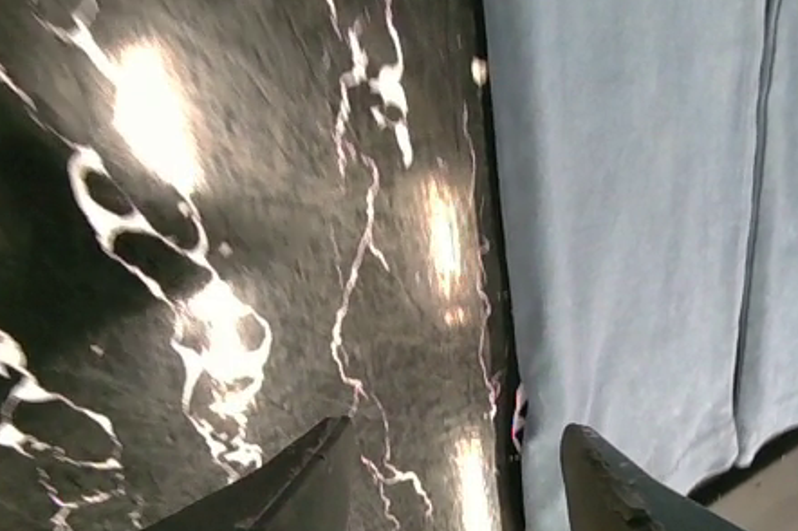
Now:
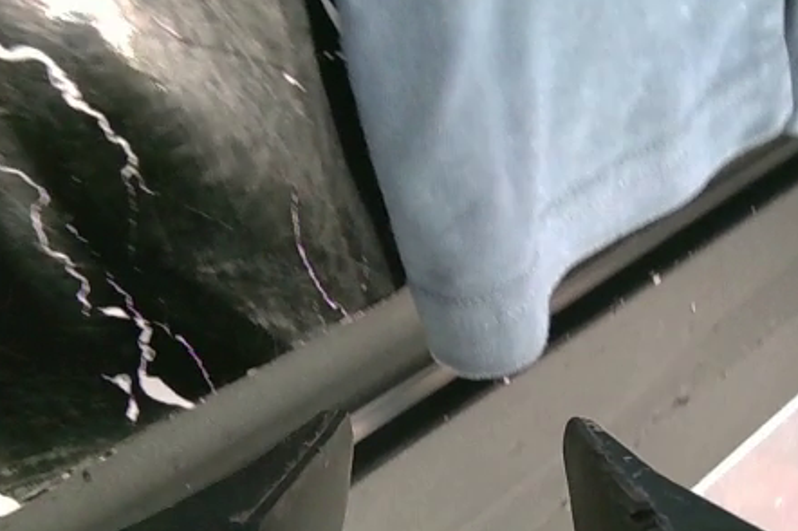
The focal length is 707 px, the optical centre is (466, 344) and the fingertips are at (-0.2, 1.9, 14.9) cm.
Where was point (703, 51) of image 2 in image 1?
[686, 428]
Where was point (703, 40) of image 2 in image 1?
[686, 423]
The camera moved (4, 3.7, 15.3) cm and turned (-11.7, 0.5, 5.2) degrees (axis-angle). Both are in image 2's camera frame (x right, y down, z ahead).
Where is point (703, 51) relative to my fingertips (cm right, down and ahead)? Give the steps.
Same point in image 1: (686, 428)
Lens distortion: small
With the camera's turn undone = (686, 428) rotated by (11.7, -0.5, -5.2) degrees = (679, 263)
Parallax in y = 263 - 51 = 212 px
Pixels from centre = 263 - 344 = -81 px
Depth = (focal length * move down - pixels from centre * move ahead) / parallax = (707 * 3.7 - (-81) * 15.3) / 212 = (2615.9 - (-1239.3)) / 212 = 3855.2 / 212 = 18.2 cm
Right of the camera = (x - centre x) * depth / focal length = (703 - 466) * 18.2 / 707 = 6.1 cm
Down from the camera = (y - centre y) * depth / focal length = (51 - 344) * 18.2 / 707 = -7.5 cm
Offset = (right, down, depth) - fingertips = (6.1, -7.5, 18.2) - (-0.2, 1.9, 14.9) = (6.3, -9.4, 3.3) cm
Between the fingers? no
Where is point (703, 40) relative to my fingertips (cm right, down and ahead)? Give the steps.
Same point in image 1: (686, 423)
Lens distortion: small
With the camera's turn undone = (686, 423) rotated by (11.7, -0.5, -5.2) degrees = (679, 258)
Parallax in y = 258 - 40 = 218 px
Pixels from centre = 258 - 344 = -86 px
Depth = (focal length * move down - pixels from centre * move ahead) / parallax = (707 * 3.7 - (-86) * 15.3) / 218 = (2615.9 - (-1315.8)) / 218 = 3931.7 / 218 = 18.0 cm
Right of the camera = (x - centre x) * depth / focal length = (703 - 466) * 18.0 / 707 = 6.0 cm
Down from the camera = (y - centre y) * depth / focal length = (40 - 344) * 18.0 / 707 = -7.7 cm
Offset = (right, down, depth) - fingertips = (6.0, -7.7, 18.0) - (-0.2, 1.9, 14.9) = (6.2, -9.6, 3.1) cm
Between the fingers? no
